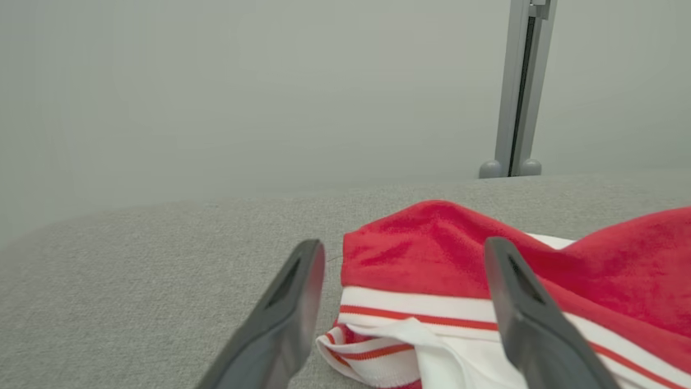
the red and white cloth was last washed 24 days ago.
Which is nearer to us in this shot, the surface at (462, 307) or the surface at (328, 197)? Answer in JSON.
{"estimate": "surface at (462, 307)"}
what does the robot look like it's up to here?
it seems to be reaching for a piece of cloth on the grey surface, maybe to pick it up or fold it.
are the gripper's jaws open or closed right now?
they're open
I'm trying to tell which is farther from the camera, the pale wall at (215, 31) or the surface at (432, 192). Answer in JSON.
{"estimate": "pale wall at (215, 31)"}
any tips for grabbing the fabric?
pinch a raised fold or the edge gently and lift slowly so it doesn't slip or bunch up.
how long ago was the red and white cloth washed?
24 days ago
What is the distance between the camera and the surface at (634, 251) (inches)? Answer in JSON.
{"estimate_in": 6.2}
